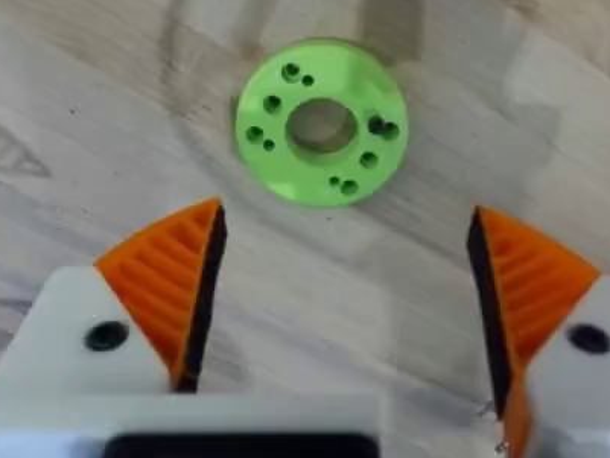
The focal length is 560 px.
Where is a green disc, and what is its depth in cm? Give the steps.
Location: (326, 174)
Edges: (263, 65), (382, 183)
Size in the image = √((382 - 263)² + (183 - 65)²) = 168 px
Real size ≈ 8.6 cm
Distance = focal length · real size / size in the image = 560 · 8.6 / 168 = 28.7 cm
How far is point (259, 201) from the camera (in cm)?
32.4
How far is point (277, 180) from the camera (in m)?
0.295
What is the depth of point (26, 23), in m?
0.281
